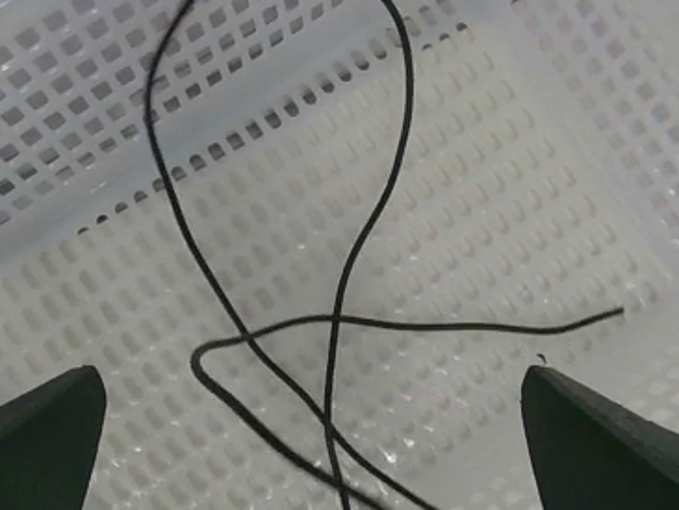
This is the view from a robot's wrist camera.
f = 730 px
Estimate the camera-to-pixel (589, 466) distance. Around 11.3 cm.
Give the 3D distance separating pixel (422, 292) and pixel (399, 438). It comes to 6.6 cm.
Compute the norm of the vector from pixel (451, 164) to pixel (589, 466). My estimate is 23.5 cm.
